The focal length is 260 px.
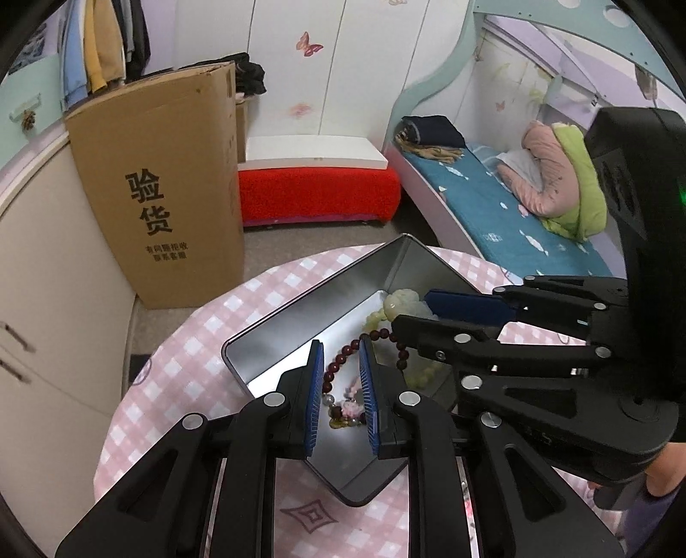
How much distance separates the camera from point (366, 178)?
1118 millimetres

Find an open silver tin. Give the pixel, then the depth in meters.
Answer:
[300,318], 0.150 meters

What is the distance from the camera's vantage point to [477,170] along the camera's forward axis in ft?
4.019

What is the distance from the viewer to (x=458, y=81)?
3.437 ft

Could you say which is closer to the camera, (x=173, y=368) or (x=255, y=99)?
(x=173, y=368)

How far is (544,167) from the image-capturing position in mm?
961

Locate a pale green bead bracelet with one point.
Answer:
(423, 377)

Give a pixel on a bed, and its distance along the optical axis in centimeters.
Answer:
(515, 215), 100.4 centimeters

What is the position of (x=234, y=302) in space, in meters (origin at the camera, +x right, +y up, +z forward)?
(-0.084, -0.014, 0.203)

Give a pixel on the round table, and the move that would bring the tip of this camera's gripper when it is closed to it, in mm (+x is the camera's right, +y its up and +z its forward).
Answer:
(193, 365), offset (-104, -23, 34)

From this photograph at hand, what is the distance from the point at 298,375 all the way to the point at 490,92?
6.059 feet

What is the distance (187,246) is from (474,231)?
0.967m

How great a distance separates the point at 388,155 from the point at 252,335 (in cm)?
143.5

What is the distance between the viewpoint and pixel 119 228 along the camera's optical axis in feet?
1.934

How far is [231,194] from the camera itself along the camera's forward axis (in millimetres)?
718

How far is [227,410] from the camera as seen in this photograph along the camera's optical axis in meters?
0.151

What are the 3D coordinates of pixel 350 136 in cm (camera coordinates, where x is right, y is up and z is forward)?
(6.3, 81.1, 127.8)

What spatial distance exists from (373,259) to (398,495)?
160 millimetres

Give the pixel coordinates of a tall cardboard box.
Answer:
(172, 193)

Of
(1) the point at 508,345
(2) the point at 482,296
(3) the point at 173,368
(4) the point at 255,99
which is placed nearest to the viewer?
(1) the point at 508,345

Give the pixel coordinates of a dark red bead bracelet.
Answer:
[343,365]

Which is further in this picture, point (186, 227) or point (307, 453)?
point (186, 227)

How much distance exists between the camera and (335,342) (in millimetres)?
193
